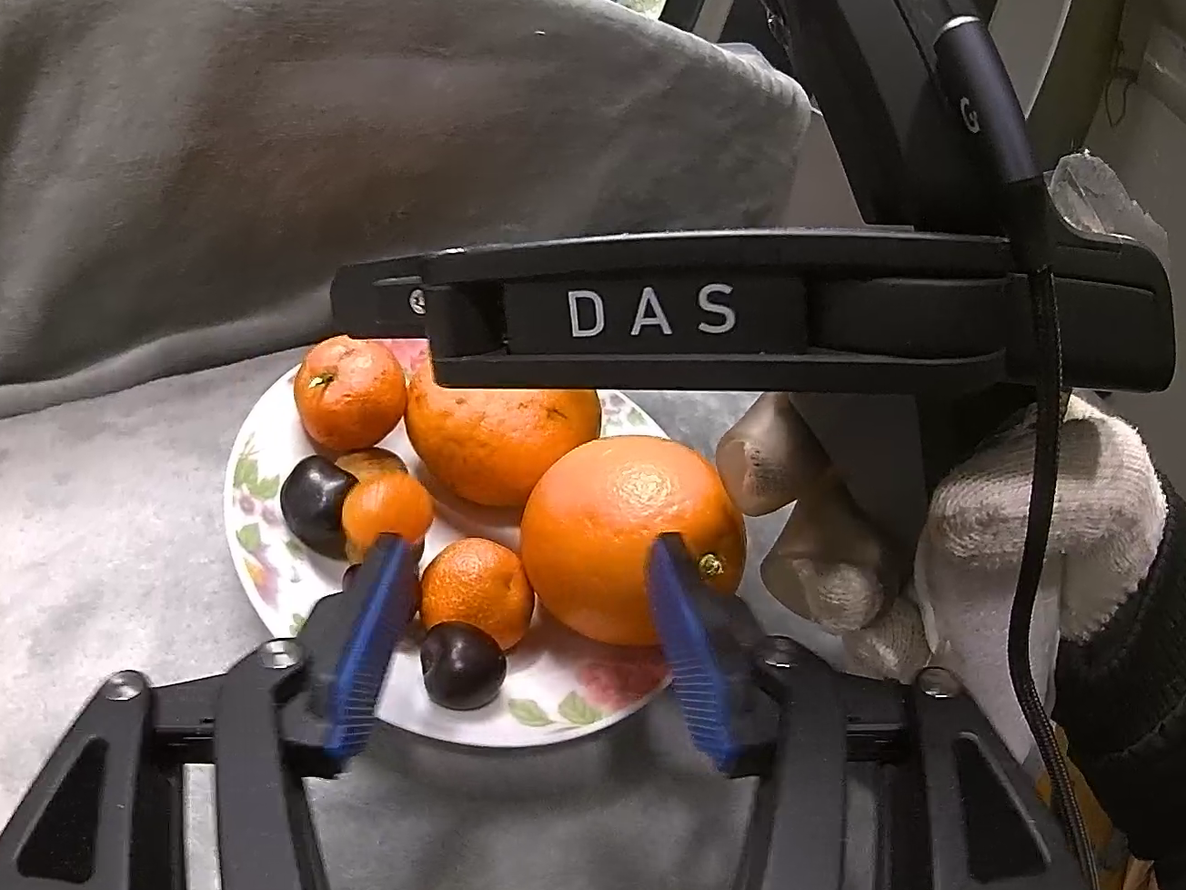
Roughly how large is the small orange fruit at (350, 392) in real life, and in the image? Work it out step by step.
True size ≈ 4.0 cm
Endpoints: (335, 337), (365, 446)
Size in the image = √((365 - 335)² + (446 - 337)²) = 113 px
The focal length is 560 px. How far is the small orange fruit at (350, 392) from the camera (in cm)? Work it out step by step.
Distance = focal length · true size / size in the image = 560 · 4.0 / 113 = 19.8 cm
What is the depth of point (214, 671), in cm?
14.0
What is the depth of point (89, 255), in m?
0.17
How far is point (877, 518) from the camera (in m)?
0.10
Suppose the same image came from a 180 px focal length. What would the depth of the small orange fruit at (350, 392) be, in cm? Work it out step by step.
Distance = focal length · true size / size in the image = 180 · 4.0 / 113 = 6.4 cm
